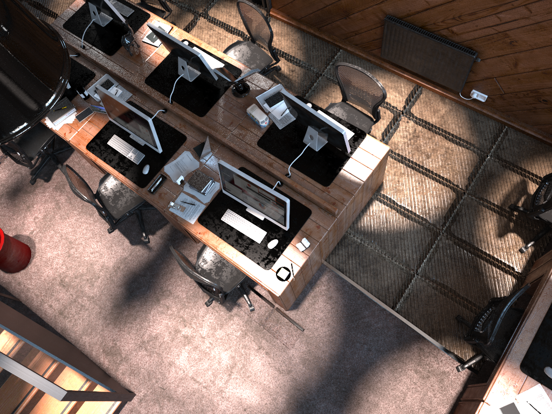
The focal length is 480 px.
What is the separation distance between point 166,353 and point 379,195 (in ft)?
8.92

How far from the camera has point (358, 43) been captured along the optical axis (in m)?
5.70

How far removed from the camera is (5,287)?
5.20 metres

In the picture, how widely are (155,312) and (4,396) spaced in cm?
146

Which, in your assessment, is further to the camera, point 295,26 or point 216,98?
point 295,26

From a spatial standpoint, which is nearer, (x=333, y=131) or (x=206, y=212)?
(x=333, y=131)

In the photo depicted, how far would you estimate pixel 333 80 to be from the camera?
18.8 feet

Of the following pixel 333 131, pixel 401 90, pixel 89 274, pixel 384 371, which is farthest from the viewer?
pixel 401 90

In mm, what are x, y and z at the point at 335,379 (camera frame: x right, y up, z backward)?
(550, -1605, -4454)

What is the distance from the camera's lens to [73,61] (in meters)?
5.33

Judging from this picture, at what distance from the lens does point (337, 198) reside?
434 centimetres

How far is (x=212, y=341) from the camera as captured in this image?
4722mm

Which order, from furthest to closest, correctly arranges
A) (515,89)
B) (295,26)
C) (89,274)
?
1. (295,26)
2. (89,274)
3. (515,89)

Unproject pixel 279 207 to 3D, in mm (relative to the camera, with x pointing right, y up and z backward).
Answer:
(29, -7, -3934)

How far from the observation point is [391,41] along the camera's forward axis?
5.18 meters

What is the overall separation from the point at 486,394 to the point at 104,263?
12.7 feet

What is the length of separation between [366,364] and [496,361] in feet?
3.71

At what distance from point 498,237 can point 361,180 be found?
1586 mm

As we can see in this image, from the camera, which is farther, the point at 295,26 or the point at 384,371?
the point at 295,26

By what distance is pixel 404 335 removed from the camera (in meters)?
4.53

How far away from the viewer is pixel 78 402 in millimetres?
4350

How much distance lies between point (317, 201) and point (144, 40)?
275cm

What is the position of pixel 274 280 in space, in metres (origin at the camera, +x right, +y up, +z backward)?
(-0.01, -0.63, -4.13)
